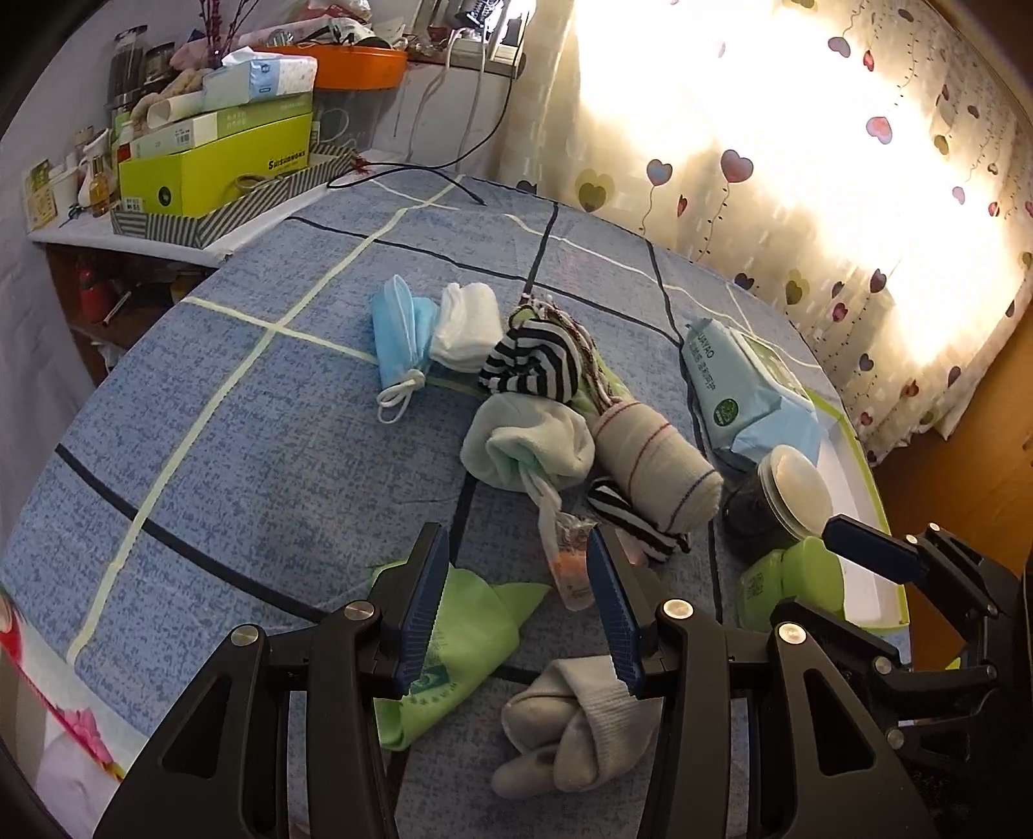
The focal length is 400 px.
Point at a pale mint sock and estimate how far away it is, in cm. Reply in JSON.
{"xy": [529, 445], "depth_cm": 17.5}
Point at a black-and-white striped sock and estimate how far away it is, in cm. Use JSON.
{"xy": [536, 361], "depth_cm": 20.6}
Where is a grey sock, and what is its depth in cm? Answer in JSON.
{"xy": [573, 732], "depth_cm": 11.3}
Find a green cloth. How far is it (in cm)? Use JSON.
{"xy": [464, 638], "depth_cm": 14.7}
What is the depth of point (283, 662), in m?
0.06
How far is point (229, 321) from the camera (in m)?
0.22
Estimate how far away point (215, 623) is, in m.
0.12
